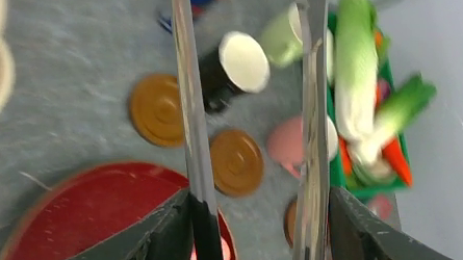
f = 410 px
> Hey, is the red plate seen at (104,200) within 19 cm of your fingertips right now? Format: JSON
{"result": false}
